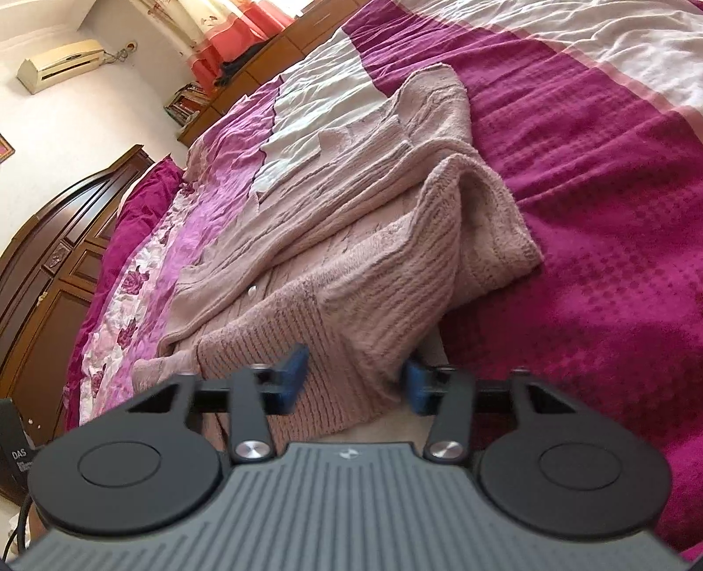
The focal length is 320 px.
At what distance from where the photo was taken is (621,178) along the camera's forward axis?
0.360 ft

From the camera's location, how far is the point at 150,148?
6.346ft

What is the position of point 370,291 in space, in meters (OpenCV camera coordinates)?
(0.007, 0.006, 0.124)

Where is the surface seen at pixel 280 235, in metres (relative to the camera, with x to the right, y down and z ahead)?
(-0.061, -0.035, 0.282)

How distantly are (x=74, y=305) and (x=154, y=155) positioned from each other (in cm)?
142.2

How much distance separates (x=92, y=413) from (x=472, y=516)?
848 millimetres

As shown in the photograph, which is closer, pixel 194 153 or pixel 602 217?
pixel 602 217

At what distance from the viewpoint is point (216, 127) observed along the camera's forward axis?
1115mm

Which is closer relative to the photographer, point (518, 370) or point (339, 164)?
point (518, 370)

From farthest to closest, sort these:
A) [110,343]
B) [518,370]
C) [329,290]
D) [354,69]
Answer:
[110,343]
[354,69]
[329,290]
[518,370]

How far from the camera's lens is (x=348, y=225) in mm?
247

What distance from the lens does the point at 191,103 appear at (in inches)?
86.77

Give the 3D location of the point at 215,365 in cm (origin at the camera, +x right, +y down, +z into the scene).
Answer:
(-7.1, 4.7, 15.7)

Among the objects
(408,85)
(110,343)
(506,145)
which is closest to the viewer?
(506,145)

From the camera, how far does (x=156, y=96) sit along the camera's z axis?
2.16 meters

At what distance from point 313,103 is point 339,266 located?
0.62 meters

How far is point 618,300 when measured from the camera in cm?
9.2

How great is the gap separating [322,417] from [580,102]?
0.782 feet

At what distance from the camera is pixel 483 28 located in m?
0.31

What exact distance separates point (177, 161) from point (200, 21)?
1141 mm

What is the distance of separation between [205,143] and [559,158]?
1304 millimetres

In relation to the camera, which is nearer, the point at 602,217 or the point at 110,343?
the point at 602,217

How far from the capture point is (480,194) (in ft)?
0.45
